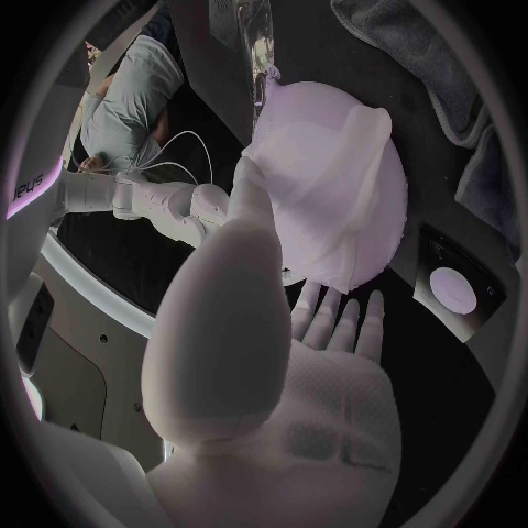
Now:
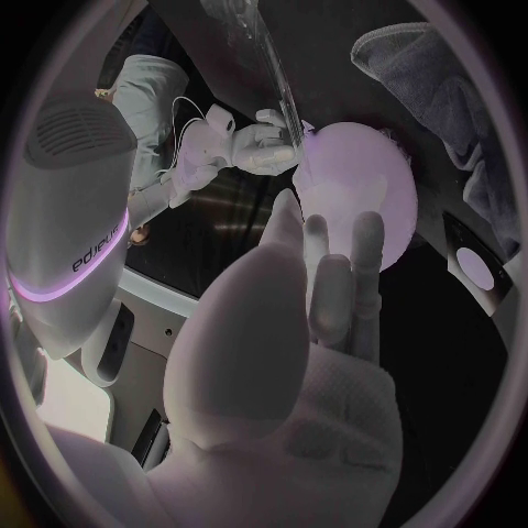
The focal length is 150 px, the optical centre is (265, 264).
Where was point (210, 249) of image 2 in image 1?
[158, 254]
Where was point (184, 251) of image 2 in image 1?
[130, 250]
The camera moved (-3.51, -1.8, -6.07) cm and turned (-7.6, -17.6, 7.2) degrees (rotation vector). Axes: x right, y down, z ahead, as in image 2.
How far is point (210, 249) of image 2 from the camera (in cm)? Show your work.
Same point in image 1: (158, 254)
Lens distortion: too large to triangulate
Depth by eye ≈ 134.9 cm
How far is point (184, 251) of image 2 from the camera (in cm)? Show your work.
Same point in image 1: (130, 250)
Lens distortion: too large to triangulate
Depth by eye ≈ 131.0 cm
